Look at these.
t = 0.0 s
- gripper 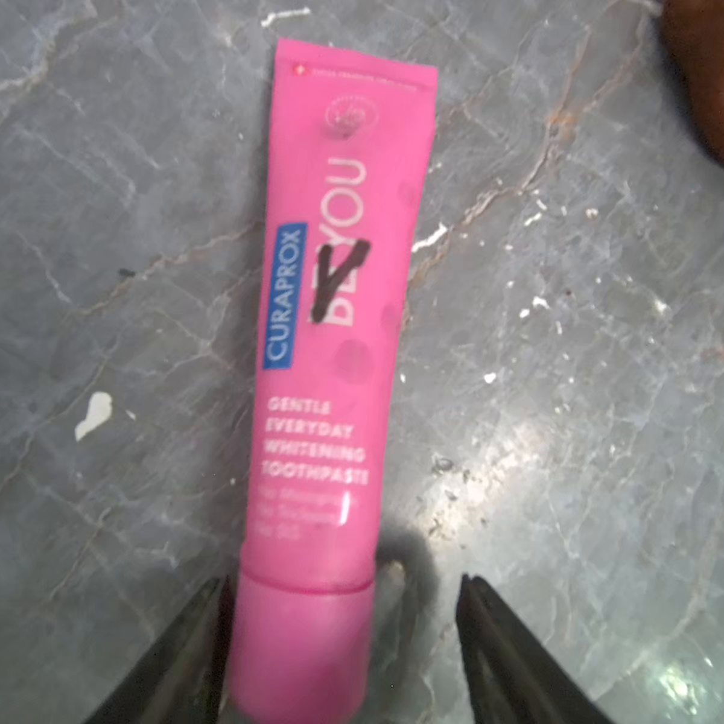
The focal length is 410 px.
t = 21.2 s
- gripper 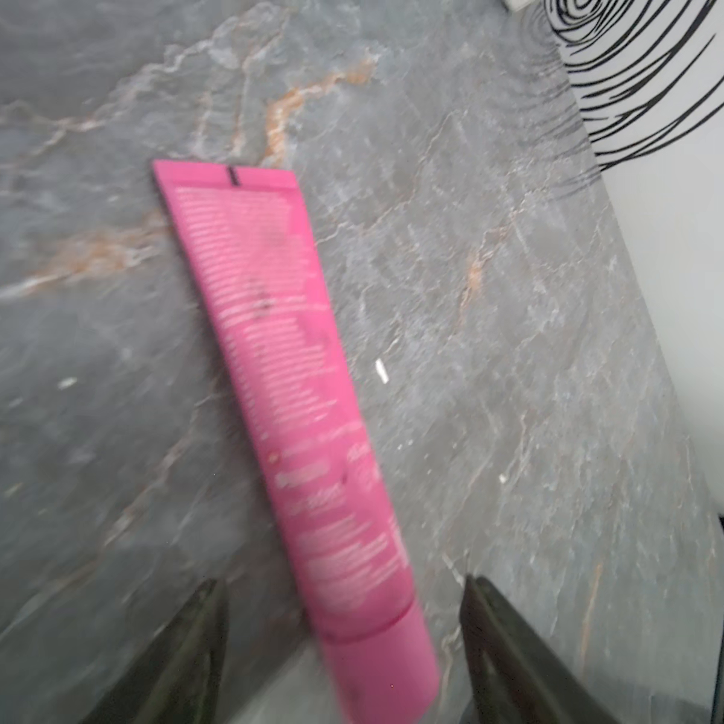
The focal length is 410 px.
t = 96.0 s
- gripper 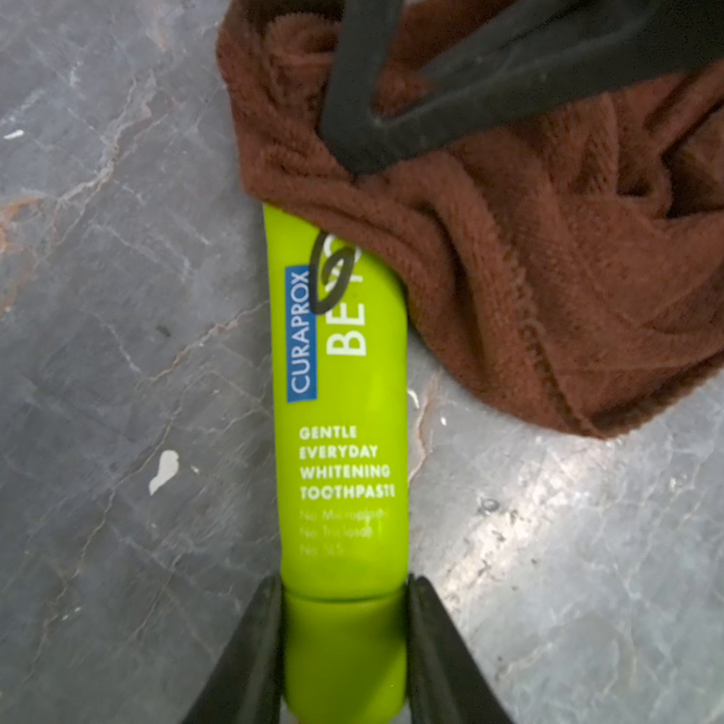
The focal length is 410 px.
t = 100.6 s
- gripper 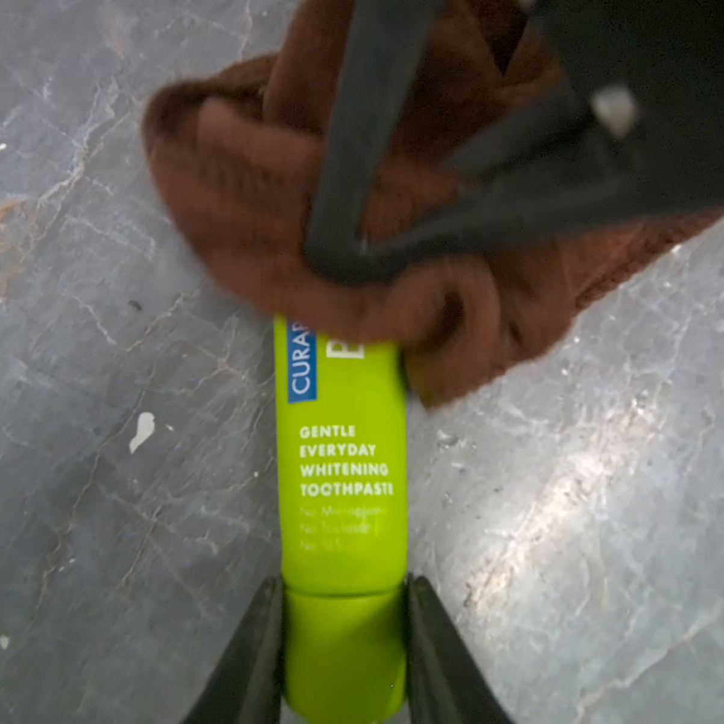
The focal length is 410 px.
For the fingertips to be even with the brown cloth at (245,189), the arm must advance 0.036 m.
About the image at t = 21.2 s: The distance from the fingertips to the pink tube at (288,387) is 0.049 m.
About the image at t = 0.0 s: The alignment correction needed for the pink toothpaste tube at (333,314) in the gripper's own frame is 0.002 m to the left and 0.060 m up.
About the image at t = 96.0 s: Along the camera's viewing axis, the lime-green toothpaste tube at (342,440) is 0.090 m out.
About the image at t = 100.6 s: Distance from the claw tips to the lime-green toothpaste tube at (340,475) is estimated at 0.028 m.
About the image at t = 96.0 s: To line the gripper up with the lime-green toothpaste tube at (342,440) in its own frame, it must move 0.033 m up.
